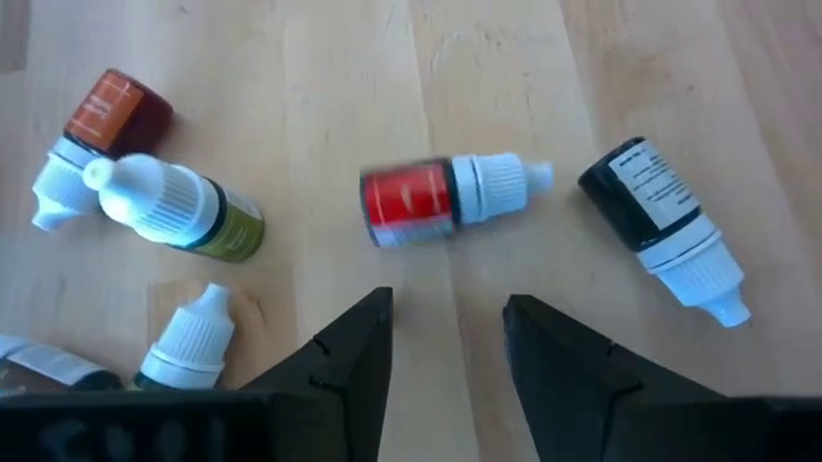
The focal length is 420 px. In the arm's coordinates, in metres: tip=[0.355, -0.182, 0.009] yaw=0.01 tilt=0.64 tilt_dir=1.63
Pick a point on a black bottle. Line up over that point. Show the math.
Black bottle: at (658, 221)
Going straight down, the gripper lands at: (451, 310)
Offset right in the picture ≈ 0.048 m
Offset up in the picture ≈ 0.018 m
Picture right, in the arm's axes = (cos(yaw), sin(yaw)) = (cos(0.01), sin(0.01)) = (1.000, 0.010)
Picture up, in the arm's axes = (-sin(yaw), cos(yaw)) = (-0.010, 1.000)
Move = offset right × picture right + offset up × picture up = 0.048 × (1.000, 0.010) + 0.018 × (-0.010, 1.000) = (0.048, 0.018) m
Goal = tip + move = (0.355, -0.182) + (0.048, 0.018) = (0.403, -0.164) m
Distance to move = √(0.048² + 0.018²) = 0.051 m
Lined up to begin with (within 0.02 m)? 0.051 ≥ 0.02, so no
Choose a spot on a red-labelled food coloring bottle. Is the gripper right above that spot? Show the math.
Red-labelled food coloring bottle: at (442, 199)
Going straight down, the gripper lands at: (451, 310)
Offset right in the picture ≈ -0.003 m
Offset up in the picture ≈ 0.025 m
Picture right, in the arm's axes = (cos(yaw), sin(yaw)) = (cos(0.01), sin(0.01)) = (1.000, 0.010)
Picture up, in the arm's axes = (-sin(yaw), cos(yaw)) = (-0.010, 1.000)
Move = offset right × picture right + offset up × picture up = -0.003 × (1.000, 0.010) + 0.025 × (-0.010, 1.000) = (-0.003, 0.025) m
Goal = tip + move = (0.355, -0.182) + (-0.003, 0.025) = (0.352, -0.157) m
Distance to move = √((-0.003)² + 0.025²) = 0.025 m
Lined up (within 0.02 m)? 0.025 ≥ 0.02, so no
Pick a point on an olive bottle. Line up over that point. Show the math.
Olive bottle: at (180, 211)
Going straight down, the gripper lands at: (451, 310)
Offset right in the picture ≈ -0.061 m
Offset up in the picture ≈ 0.018 m
Picture right, in the arm's axes = (cos(yaw), sin(yaw)) = (cos(0.01), sin(0.01)) = (1.000, 0.010)
Picture up, in the arm's axes = (-sin(yaw), cos(yaw)) = (-0.010, 1.000)
Move = offset right × picture right + offset up × picture up = -0.061 × (1.000, 0.010) + 0.018 × (-0.010, 1.000) = (-0.061, 0.017) m
Goal = tip + move = (0.355, -0.182) + (-0.061, 0.017) = (0.294, -0.165) m
Distance to move = √((-0.061)² + 0.017²) = 0.063 m
Lined up to begin with (within 0.02 m)? 0.063 ≥ 0.02, so no
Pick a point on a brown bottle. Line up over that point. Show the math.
Brown bottle: at (105, 128)
Going straight down, the gripper lands at: (451, 310)
Offset right in the picture ≈ -0.099 m
Offset up in the picture ≈ 0.049 m
Picture right, in the arm's axes = (cos(yaw), sin(yaw)) = (cos(0.01), sin(0.01)) = (1.000, 0.010)
Picture up, in the arm's axes = (-sin(yaw), cos(yaw)) = (-0.010, 1.000)
Move = offset right × picture right + offset up × picture up = -0.099 × (1.000, 0.010) + 0.049 × (-0.010, 1.000) = (-0.099, 0.048) m
Goal = tip + move = (0.355, -0.182) + (-0.099, 0.048) = (0.256, -0.134) m
Distance to move = √((-0.099)² + 0.048²) = 0.110 m
Lined up to begin with (within 0.02 m)? 0.110 ≥ 0.02, so no
